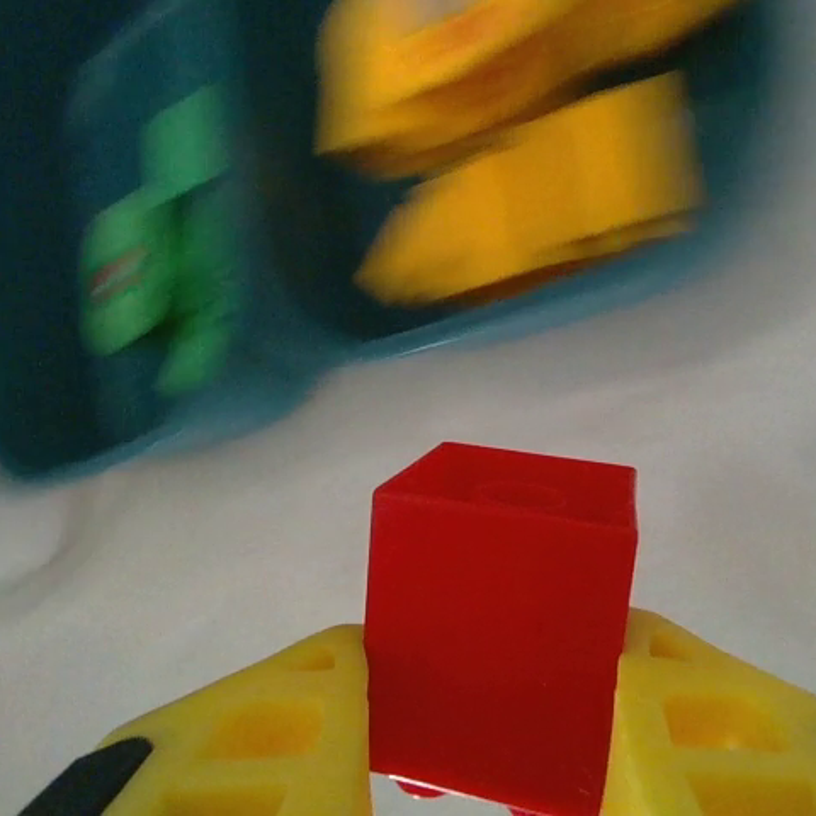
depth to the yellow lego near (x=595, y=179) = 18.1 cm
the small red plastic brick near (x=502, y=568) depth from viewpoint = 7.5 cm
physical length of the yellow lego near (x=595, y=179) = 11.5 cm
